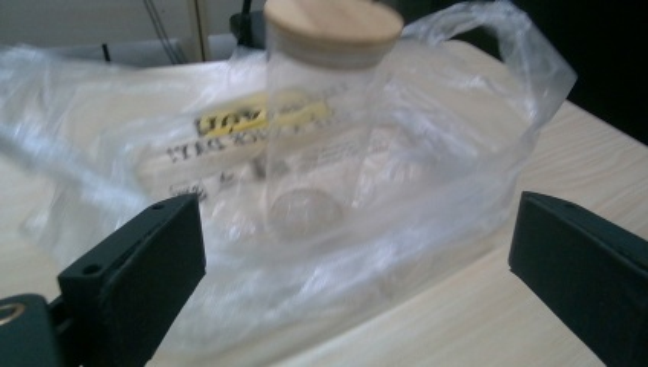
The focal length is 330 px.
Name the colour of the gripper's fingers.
The gripper's fingers are black.
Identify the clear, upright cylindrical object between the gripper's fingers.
It is a clear jar with a wooden lid.
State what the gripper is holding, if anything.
The gripper is open and isn't holding anything.
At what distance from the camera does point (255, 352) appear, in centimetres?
Approximately 19.7 cm.
